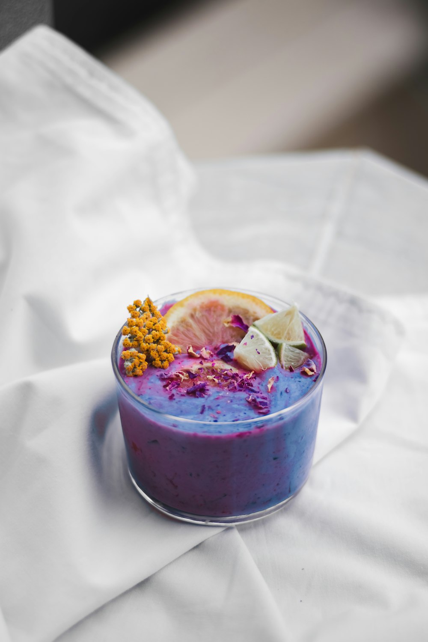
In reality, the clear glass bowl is 0.11 metres wide.
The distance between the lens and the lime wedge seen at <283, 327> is 0.45 metres.
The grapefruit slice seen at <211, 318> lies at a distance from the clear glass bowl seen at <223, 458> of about 0.08 metres.
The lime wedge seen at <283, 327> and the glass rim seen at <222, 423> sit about 0.07 metres from each other.
